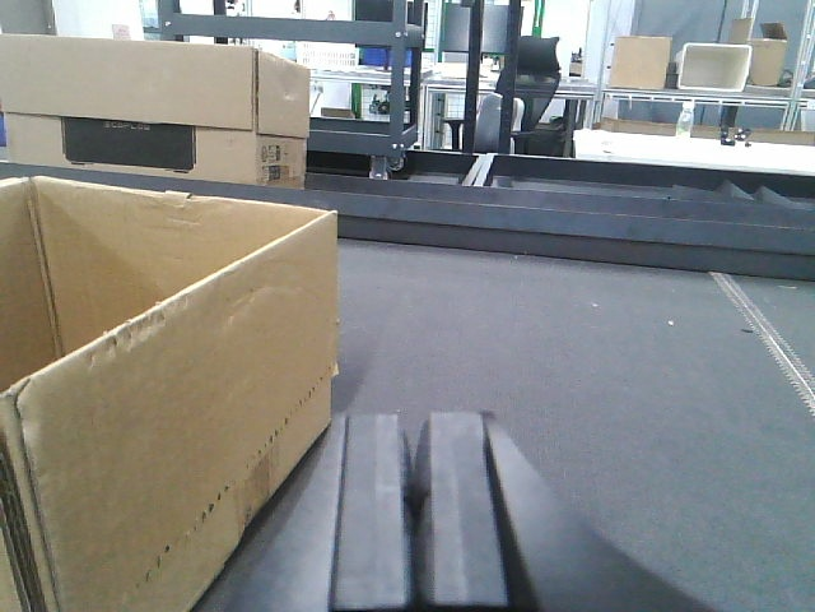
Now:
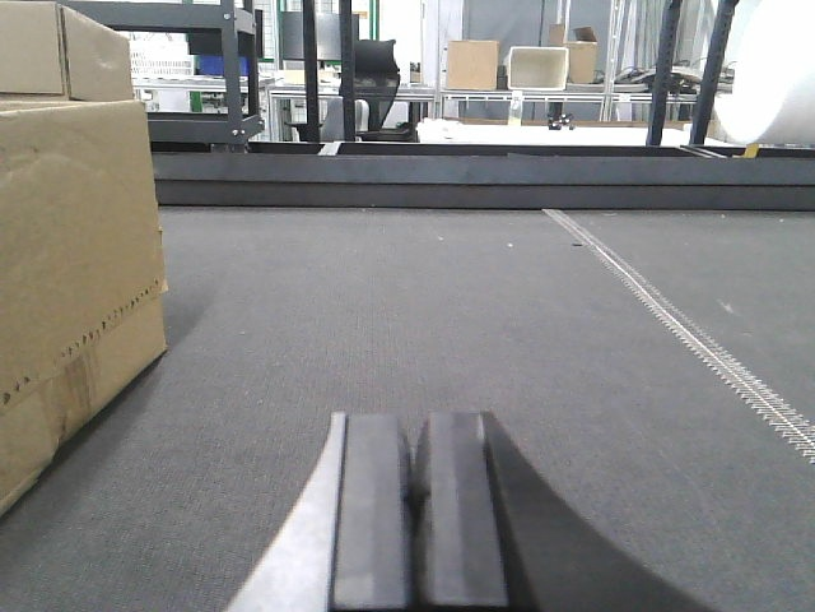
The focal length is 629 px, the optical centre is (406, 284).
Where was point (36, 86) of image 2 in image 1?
[229, 120]
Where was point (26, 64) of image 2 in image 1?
[222, 100]
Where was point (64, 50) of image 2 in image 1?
[255, 90]
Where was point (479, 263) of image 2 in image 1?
[635, 344]
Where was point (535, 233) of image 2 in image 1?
[699, 308]
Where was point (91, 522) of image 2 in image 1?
out of view
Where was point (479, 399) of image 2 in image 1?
[629, 537]
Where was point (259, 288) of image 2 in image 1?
[413, 354]
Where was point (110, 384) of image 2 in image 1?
[285, 469]
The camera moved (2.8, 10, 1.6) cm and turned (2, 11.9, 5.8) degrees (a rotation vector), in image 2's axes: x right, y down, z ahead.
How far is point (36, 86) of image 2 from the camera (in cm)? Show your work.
In image 1: (229, 120)
Lens distortion: small
Corrected for the turn = (229, 120) rotated by (-2, -11.9, -5.8) degrees = (63, 157)
Disparity in y = 157 - 86 = 71 px
Pixels from centre = 157 - 284 = -127 px
Depth = (focal length * move down - pixels from centre * move ahead) / disparity = (629 * 10 - (-127) * 1.6) / 71 = (6290 - (-203.2)) / 71 = 6493.2 / 71 = 91.5 cm
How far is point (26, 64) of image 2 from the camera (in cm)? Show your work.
In image 1: (222, 100)
Lens distortion: small
Corrected for the turn = (222, 100) rotated by (-2, -11.9, -5.8) degrees = (53, 136)
Disparity in y = 136 - 64 = 72 px
Pixels from centre = 136 - 284 = -148 px
Depth = (focal length * move down - pixels from centre * move ahead) / disparity = (629 * 10 - (-148) * 1.6) / 72 = (6290 - (-236.8)) / 72 = 6526.8 / 72 = 90.7 cm
